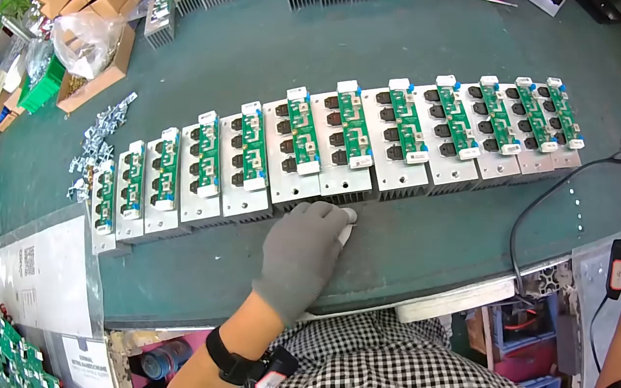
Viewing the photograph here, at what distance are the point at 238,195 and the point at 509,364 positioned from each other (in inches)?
32.34

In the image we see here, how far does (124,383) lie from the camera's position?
0.36 metres

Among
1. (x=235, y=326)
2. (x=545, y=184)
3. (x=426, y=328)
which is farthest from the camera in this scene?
(x=426, y=328)

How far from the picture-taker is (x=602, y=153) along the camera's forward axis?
0.32 m

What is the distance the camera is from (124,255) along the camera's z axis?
1.334 ft

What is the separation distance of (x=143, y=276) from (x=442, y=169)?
433 millimetres

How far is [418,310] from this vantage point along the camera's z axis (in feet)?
1.19

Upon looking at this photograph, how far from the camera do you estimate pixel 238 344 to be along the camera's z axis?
0.886 feet

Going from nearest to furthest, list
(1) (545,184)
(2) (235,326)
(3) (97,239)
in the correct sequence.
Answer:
(2) (235,326) < (1) (545,184) < (3) (97,239)

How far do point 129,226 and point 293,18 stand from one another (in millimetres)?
429

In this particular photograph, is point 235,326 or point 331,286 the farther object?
point 331,286

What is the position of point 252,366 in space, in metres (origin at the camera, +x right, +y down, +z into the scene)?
(-0.066, 0.180, 0.277)

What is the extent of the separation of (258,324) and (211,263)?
0.443 ft

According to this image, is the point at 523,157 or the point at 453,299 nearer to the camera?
the point at 523,157

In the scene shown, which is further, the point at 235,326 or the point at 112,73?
the point at 112,73

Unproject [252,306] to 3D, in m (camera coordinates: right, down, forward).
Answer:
(-0.061, 0.112, 0.287)

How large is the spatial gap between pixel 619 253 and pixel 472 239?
0.643 feet

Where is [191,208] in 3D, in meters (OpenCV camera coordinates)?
(-0.146, 0.016, 0.349)

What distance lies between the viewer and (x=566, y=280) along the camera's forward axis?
1.010 ft

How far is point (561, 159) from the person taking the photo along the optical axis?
0.944 ft

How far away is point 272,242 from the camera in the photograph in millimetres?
302

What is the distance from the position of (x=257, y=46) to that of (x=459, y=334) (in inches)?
43.13

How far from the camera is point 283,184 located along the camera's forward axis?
1.106 ft
